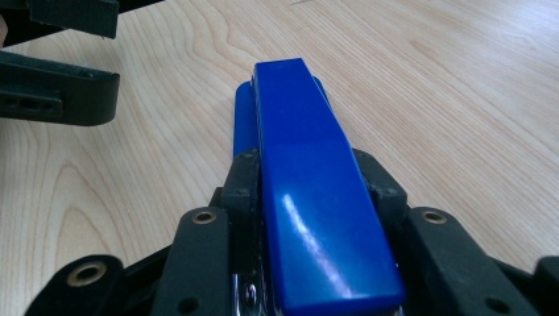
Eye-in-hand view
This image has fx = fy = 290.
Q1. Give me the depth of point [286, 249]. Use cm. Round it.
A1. 6 centimeters.

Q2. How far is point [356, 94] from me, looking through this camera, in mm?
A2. 167 millimeters.

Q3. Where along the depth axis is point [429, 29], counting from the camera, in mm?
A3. 202 millimeters.

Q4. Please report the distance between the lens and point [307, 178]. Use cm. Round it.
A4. 8 centimeters.

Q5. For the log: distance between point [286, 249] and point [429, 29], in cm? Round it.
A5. 21 centimeters.

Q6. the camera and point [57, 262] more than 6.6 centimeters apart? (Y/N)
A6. Y.

